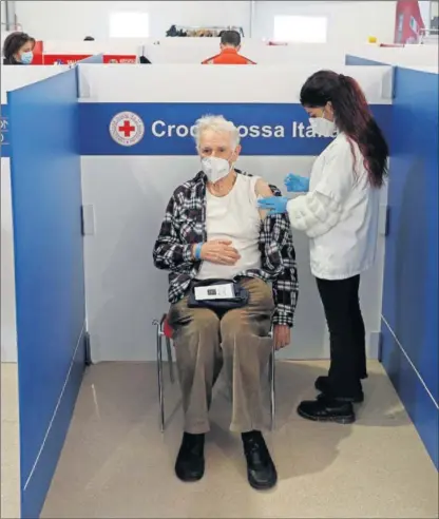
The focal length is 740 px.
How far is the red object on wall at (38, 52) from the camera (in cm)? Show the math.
Endpoints: (38, 40), (37, 64)
Real size ~ 22.1 cm
Apparent size = sqrt((38 - 37)**2 + (64 - 40)**2) = 24 px
Distance from the camera = focal length * real size / apparent size = 740 * 22.1 / 24 = 681.4 cm
